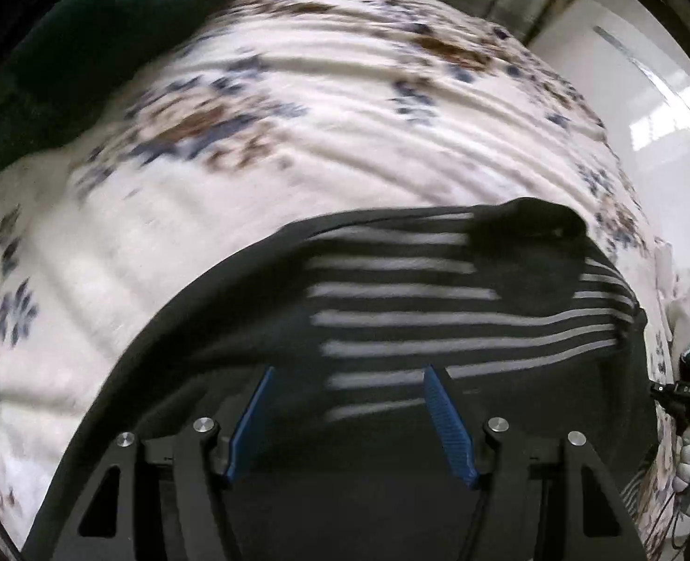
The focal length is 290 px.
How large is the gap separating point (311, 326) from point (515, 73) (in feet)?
1.90

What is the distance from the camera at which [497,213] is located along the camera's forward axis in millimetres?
201

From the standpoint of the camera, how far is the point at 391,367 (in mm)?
157

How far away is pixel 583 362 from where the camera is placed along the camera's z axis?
184mm

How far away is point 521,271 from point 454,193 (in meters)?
0.09

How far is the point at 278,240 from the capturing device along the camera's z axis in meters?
0.17

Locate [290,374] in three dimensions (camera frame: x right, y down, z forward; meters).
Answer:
(-0.029, 0.050, 0.143)

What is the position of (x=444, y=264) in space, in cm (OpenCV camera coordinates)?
(6.7, -1.1, 18.5)

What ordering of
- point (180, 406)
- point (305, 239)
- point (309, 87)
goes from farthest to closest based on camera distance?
point (309, 87)
point (305, 239)
point (180, 406)

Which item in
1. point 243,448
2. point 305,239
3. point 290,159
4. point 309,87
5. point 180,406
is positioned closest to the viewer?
point 243,448

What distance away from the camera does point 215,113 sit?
20.5cm

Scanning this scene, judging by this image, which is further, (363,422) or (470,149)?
(470,149)

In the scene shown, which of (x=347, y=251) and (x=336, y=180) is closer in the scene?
(x=347, y=251)

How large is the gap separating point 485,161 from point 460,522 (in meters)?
0.31

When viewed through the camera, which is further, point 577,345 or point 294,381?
point 577,345

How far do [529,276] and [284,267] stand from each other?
19.1 cm

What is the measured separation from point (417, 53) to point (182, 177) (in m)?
0.34

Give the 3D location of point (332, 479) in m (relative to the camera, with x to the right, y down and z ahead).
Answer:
(-0.007, 0.106, 0.126)

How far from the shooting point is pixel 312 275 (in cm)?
16.4

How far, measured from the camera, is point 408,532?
0.12 metres

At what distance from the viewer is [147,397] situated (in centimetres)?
11.8

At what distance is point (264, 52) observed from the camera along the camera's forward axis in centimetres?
24.3

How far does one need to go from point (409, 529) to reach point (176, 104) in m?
0.39
